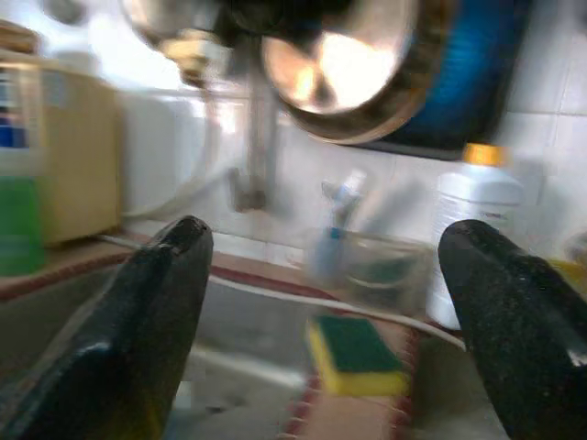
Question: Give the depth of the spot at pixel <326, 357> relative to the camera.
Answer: 34.7 centimeters

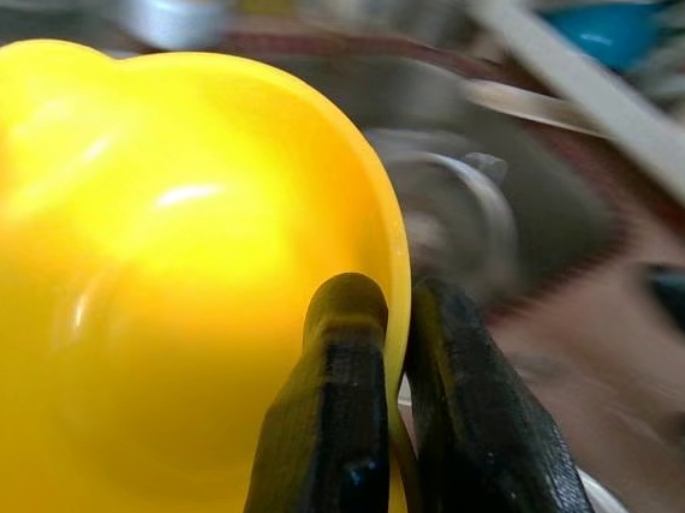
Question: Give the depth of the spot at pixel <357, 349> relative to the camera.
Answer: 7.1 centimeters

